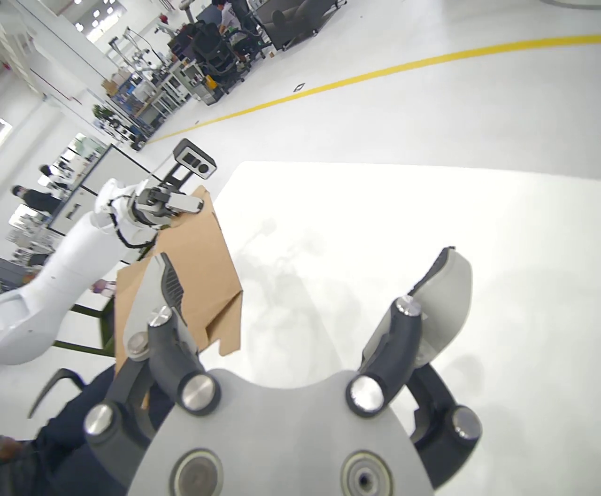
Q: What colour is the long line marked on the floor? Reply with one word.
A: Yellow
Q: More than 20in between the camera and the point at (197,263)?
A: nope
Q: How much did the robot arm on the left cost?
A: The photo can't show its price.
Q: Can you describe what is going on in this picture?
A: A gripper with two open jaws is held over a smooth work surface, with another robot arm reaching in from the left near a piece of cardboard. Behind them is a bright indoor workspace with benches, equipment, chairs and a few people.
Q: From the point at (197,263), how far is the spot at (155,137) (inches)? Digits only.
A: 225.5
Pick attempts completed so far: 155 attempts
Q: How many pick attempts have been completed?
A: 155 attempts
